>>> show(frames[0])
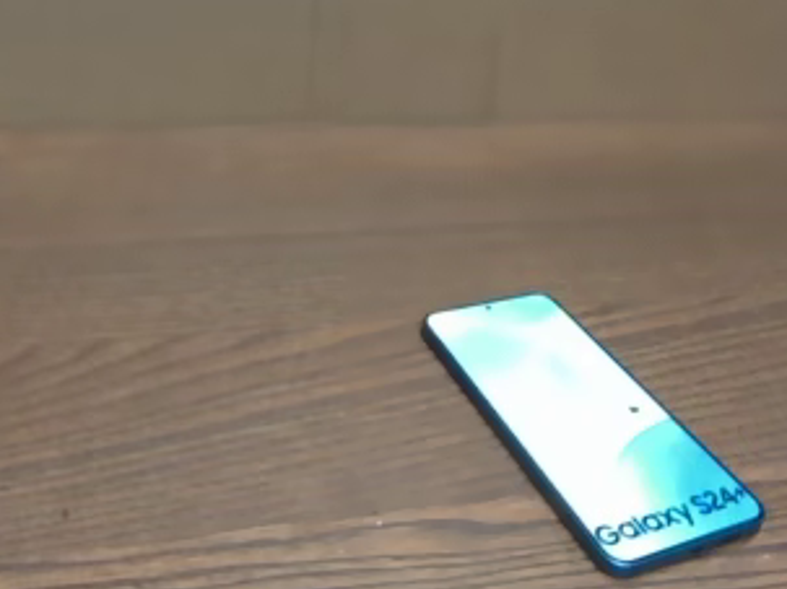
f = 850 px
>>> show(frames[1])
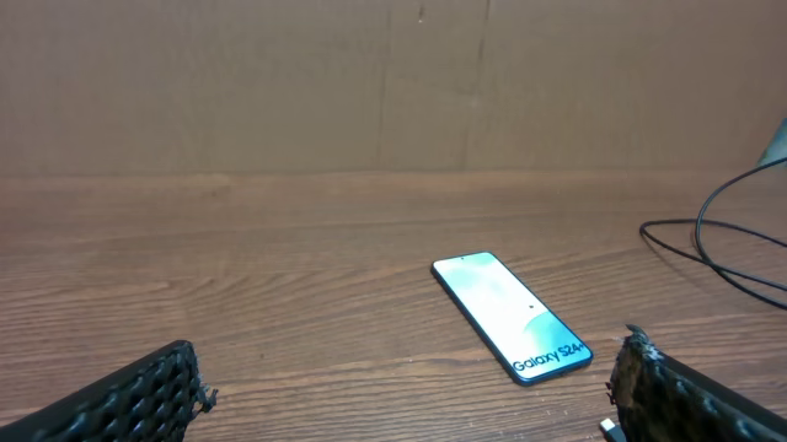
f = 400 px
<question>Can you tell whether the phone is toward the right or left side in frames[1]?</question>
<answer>Right.</answer>
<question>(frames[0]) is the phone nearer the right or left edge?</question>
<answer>Right.</answer>
